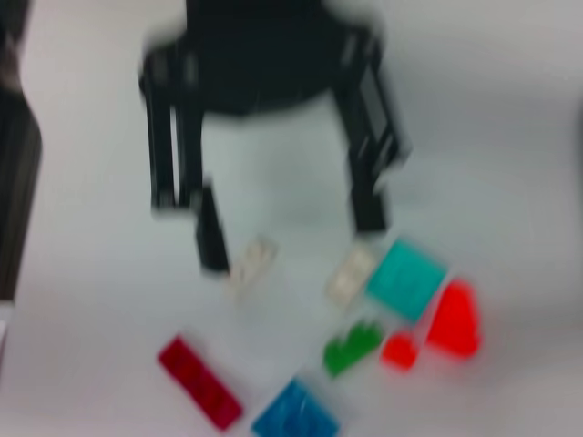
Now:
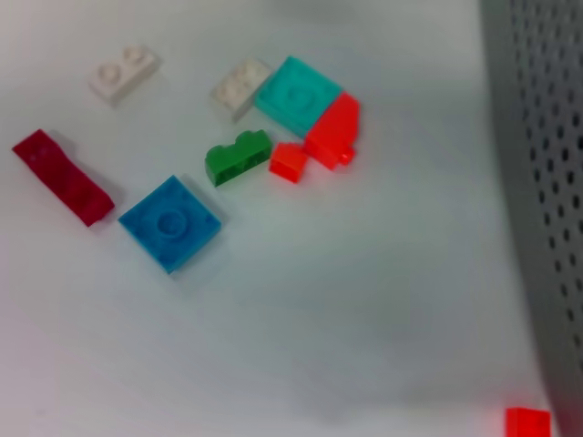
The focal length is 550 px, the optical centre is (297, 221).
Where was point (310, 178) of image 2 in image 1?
[424, 367]
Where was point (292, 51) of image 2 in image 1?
[397, 231]
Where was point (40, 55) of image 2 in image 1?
[172, 254]
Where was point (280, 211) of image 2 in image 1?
[395, 403]
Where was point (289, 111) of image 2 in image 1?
[399, 301]
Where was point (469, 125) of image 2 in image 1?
out of view
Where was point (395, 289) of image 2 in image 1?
out of view
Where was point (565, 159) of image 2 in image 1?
out of view
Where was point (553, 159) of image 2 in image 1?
out of view
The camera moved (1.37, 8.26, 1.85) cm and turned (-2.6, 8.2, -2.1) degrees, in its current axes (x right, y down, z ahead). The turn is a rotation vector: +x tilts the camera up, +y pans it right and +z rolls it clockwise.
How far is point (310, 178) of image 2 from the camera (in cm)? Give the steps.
Same point in image 1: (424, 367)
Lens distortion: small
With the camera's turn undone = (424, 367) rotated by (2.6, -8.2, 2.1) degrees = (338, 341)
Parallax in y = 341 − 178 = 163 px
Pixels from centre = 341 − 221 = 120 px
Depth = (focal length × move down − pixels from centre × move ahead) ÷ parallax = (550 × 8.26 − 120 × 1.85) ÷ 163 = (4543 − 222) ÷ 163 = 4321 ÷ 163 = 26.5 cm
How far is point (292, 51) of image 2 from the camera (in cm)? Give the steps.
Same point in image 1: (397, 231)
Lens distortion: small
With the camera's turn undone = (397, 231) rotated by (2.6, -8.2, 2.1) degrees = (317, 208)
Parallax in y = 208 − 51 = 157 px
Pixels from centre = 208 − 221 = -13 px
Depth = (focal length × move down − pixels from centre × move ahead) ÷ parallax = (550 × 8.26 − (-13) × 1.85) ÷ 157 = (4543 − (-24.05)) ÷ 157 = 4567.05 ÷ 157 = 29.1 cm
